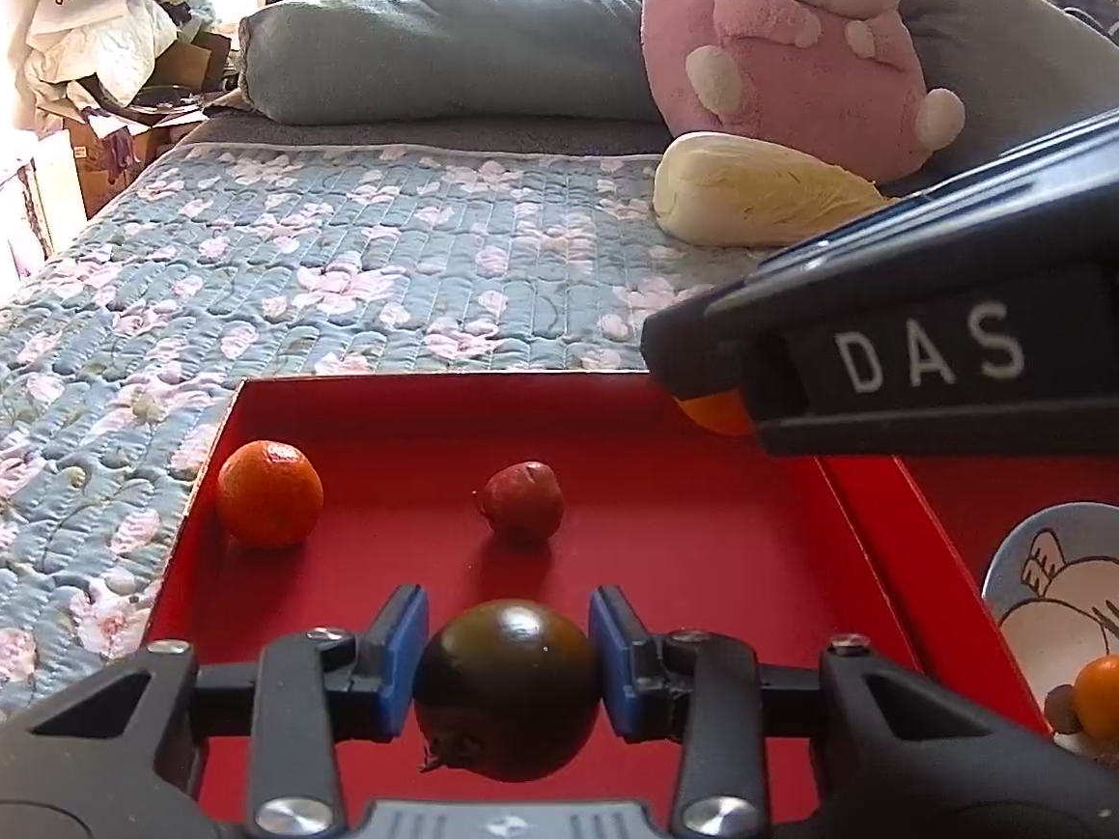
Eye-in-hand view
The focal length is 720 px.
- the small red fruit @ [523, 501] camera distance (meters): 0.267
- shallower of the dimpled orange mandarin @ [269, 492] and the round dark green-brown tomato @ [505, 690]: round dark green-brown tomato
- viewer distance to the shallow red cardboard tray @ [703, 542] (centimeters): 28.2
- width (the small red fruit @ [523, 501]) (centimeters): 3.0
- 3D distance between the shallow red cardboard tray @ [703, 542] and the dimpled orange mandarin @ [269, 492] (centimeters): 17.0
